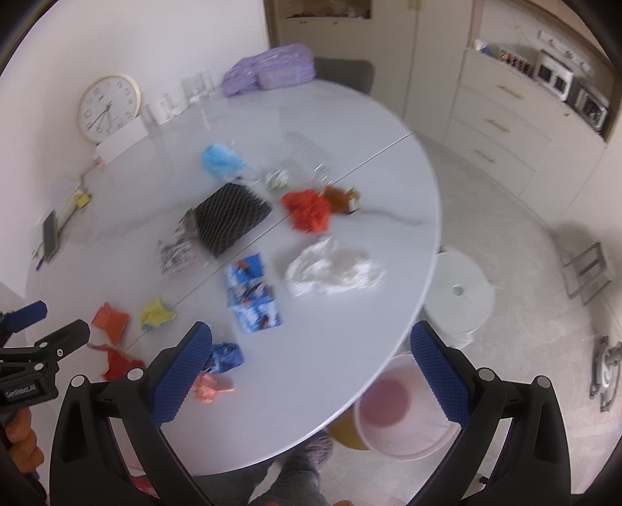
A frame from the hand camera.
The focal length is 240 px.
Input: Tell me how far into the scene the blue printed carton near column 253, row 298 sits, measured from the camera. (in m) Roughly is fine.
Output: ~0.25 metres
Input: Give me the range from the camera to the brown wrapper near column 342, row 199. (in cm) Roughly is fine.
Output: ~35 centimetres
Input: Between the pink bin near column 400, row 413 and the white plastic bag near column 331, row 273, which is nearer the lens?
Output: the white plastic bag
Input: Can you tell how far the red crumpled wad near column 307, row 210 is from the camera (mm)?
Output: ~324 millimetres
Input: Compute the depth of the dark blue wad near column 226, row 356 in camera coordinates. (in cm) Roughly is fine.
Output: ~23 centimetres
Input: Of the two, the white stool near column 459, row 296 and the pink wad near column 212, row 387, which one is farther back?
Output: the white stool
